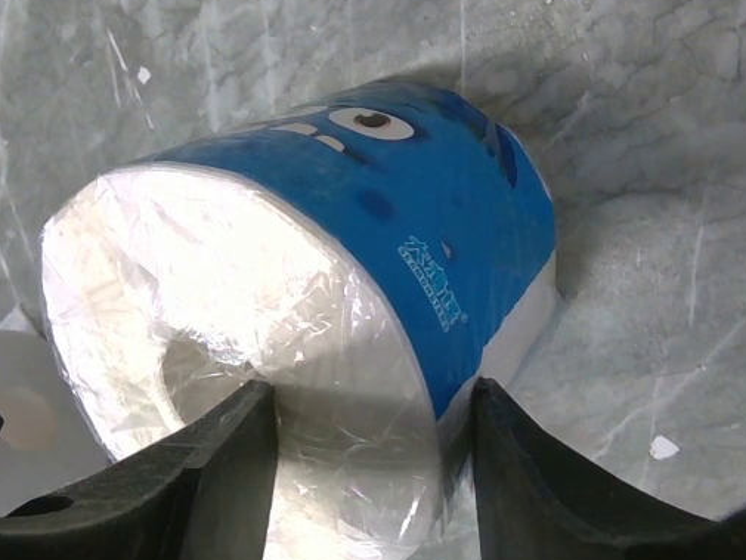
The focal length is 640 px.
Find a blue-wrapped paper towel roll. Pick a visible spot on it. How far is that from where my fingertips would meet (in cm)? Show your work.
Where the fingertips would meet: at (375, 386), depth ≈ 14.9 cm
Blue-wrapped paper towel roll: at (312, 253), depth ≈ 11.7 cm
Ahead = object depth - fingertip depth = 11.7 - 14.9 = -3.2 cm
Right of the fingertips ≈ -1.0 cm
Down from the fingertips ≈ -2.8 cm
Straight-line distance = √(ahead² + right² + down²) = √((-3.2)² + (-1.0)² + (-2.8)²) = 4.4 cm
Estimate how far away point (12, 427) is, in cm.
34.9
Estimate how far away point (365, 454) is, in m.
0.131
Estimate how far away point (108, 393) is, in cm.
16.2
